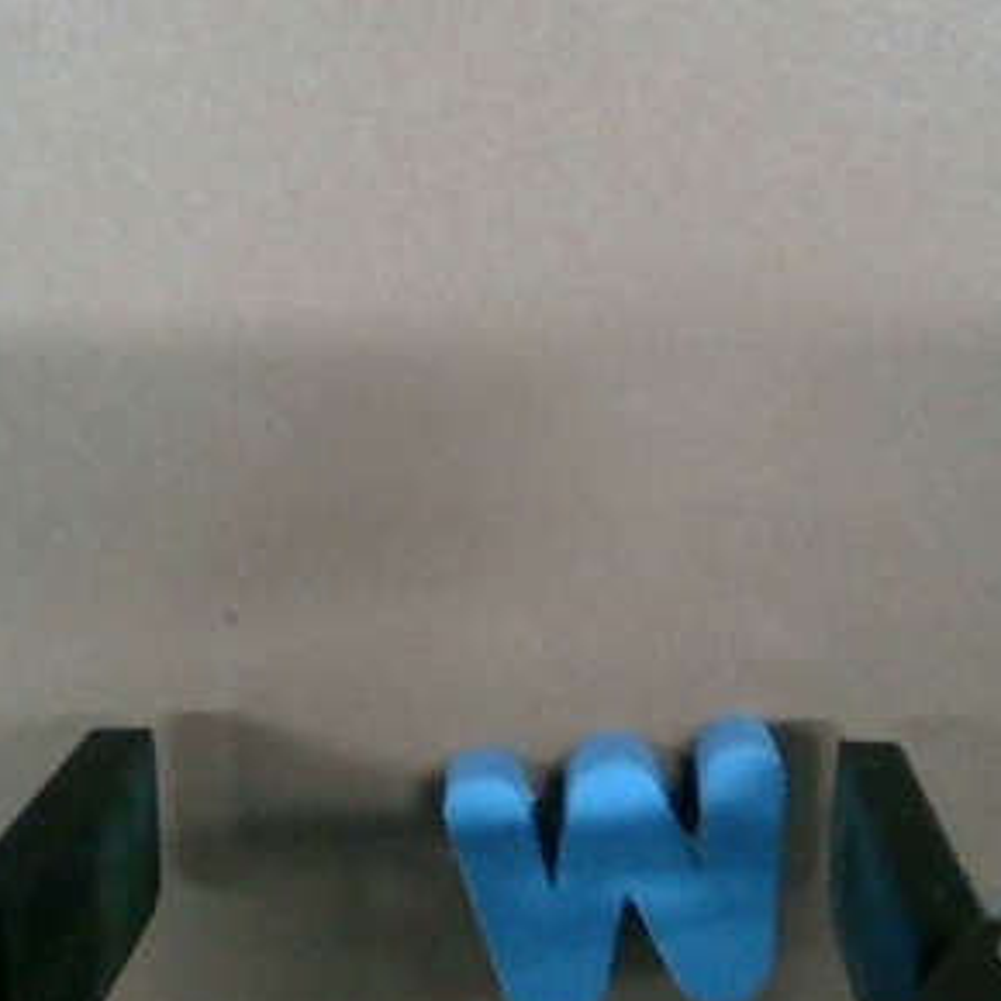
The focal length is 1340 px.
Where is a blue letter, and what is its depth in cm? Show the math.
Position in the image: (702, 888)
Edge pixels: (469, 896), (778, 856)
Size in the image = √((778 − 469)² + (896 − 856)²) = 312 px
Real size ≈ 3.5 cm
Distance from the camera = focal length × real size ÷ size in the image = 1340 × 3.5 ÷ 312 = 15.0 cm
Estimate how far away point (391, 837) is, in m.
0.16
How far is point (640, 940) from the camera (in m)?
0.16
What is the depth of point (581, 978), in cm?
15.1
